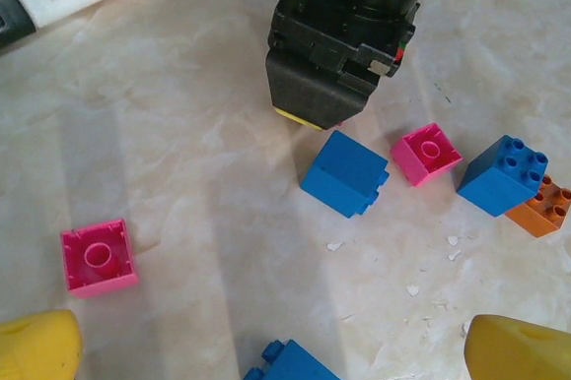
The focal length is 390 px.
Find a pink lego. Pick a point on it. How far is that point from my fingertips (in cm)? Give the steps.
Where the fingertips would meet: pixel (272, 333), depth ~ 9.4 cm
Pink lego: pixel (100, 267), depth ~ 19.2 cm
Ahead = object depth - fingertip depth = 19.2 - 9.4 = 9.8 cm
Right of the fingertips ~ -8.5 cm
Down from the fingertips ~ 0.3 cm
Straight-line distance = sqrt(ahead**2 + right**2 + down**2) = sqrt(9.8**2 + (-8.5)**2 + 0.3**2) = 13.0 cm
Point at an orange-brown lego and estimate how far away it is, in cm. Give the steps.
Location: (539, 216)
Opposite edges: (524, 228), (565, 189)
Size in pixels = sqrt((565 - 524)**2 + (228 - 189)**2) = 57 px
True size ~ 3.6 cm
Distance from the camera = focal length * true size / size in pixels = 390 * 3.6 / 57 = 24.6 cm
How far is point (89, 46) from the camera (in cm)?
27.7
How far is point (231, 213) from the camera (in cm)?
24.0
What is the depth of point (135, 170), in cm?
24.2
